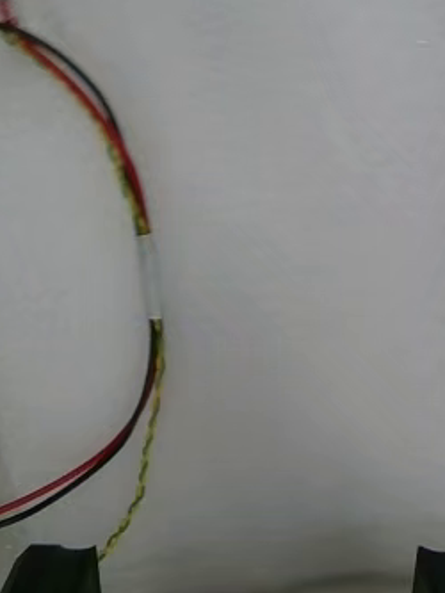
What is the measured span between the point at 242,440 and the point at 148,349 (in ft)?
0.123

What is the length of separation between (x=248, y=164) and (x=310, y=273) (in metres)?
0.033

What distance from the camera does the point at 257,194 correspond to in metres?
0.181

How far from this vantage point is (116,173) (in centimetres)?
18.5

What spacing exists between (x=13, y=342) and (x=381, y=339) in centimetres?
10.4

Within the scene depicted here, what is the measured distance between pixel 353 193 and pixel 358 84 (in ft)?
0.090

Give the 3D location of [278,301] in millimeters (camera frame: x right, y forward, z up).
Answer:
(15, 190, -1)

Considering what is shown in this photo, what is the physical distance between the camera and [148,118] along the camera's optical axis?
179 millimetres

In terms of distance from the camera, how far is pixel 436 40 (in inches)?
6.36

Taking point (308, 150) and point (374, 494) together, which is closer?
point (308, 150)

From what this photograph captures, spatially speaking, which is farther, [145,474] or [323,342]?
[145,474]

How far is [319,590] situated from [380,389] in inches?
2.48

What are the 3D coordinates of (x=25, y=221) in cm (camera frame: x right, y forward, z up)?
(-5.4, 19.4, 2.1)

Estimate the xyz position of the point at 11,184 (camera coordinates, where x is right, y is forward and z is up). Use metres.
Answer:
(-0.057, 0.191, 0.030)

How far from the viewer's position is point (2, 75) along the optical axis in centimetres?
18.1

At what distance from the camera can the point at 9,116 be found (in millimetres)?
184

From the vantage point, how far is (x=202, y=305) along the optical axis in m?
0.194

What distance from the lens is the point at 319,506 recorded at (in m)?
0.210

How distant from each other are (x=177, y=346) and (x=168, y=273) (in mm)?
21

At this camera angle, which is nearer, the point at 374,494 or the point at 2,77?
the point at 2,77

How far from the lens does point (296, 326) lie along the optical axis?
0.629ft
